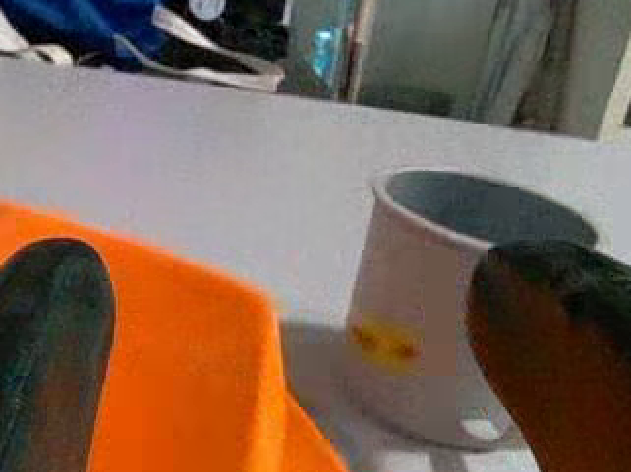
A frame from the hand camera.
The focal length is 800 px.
Which is nearer in depth, the spot at x=42, y=61 or the spot at x=250, y=360? -> spot at x=250, y=360
I want the one farther from the camera, the spot at x=388, y=276 or the spot at x=541, y=376. -> spot at x=388, y=276
between the spot at x=474, y=181 and the spot at x=225, y=315 which is further from camera -> spot at x=474, y=181
From the camera, how far is the spot at x=270, y=313? (in centimetres) Just the number. -> 20.9
Between the spot at x=250, y=360 and the spot at x=388, y=276, how far is it? (in centimetres) Just the number. -> 8.9
Distance of the spot at x=541, y=376 relative to the spot at x=42, y=61? (in centimetres) Just the number. -> 67.3
